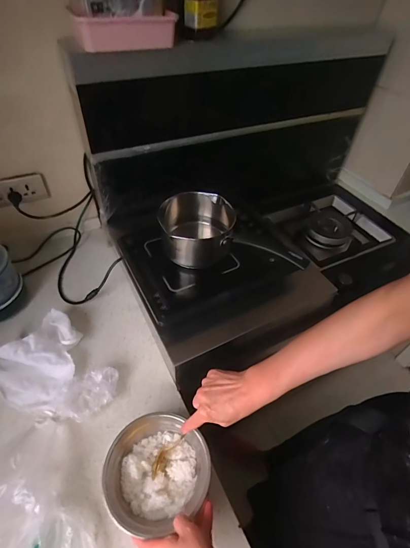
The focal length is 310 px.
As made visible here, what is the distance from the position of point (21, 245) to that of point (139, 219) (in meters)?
0.35

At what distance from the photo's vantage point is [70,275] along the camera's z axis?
0.83m

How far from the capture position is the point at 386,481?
303mm

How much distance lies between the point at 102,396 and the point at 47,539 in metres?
0.21

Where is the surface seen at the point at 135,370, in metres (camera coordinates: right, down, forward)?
(-0.150, 0.208, 0.663)

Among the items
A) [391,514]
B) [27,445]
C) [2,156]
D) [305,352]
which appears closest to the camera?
[391,514]

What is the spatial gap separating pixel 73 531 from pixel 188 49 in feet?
3.11

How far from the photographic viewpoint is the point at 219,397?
464 millimetres

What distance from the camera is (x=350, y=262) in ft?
3.11

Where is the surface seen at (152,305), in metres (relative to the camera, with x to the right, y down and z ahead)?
(-0.104, 0.062, 0.615)

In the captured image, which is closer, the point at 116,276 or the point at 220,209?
the point at 220,209

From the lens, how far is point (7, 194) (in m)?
0.79

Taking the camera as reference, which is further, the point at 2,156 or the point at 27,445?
the point at 2,156

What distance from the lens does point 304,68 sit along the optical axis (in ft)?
2.99

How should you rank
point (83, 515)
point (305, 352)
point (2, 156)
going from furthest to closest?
point (2, 156)
point (83, 515)
point (305, 352)

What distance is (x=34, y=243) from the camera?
3.036 feet

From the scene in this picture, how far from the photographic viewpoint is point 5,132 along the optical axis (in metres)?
1.12

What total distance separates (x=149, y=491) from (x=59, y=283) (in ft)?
1.77

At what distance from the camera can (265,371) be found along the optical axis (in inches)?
17.91

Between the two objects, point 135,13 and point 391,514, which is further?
point 135,13

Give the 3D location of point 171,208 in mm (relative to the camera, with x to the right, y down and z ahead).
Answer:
(-74, -143, 672)

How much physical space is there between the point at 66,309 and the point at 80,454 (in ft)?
1.08

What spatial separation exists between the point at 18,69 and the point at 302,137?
0.96m
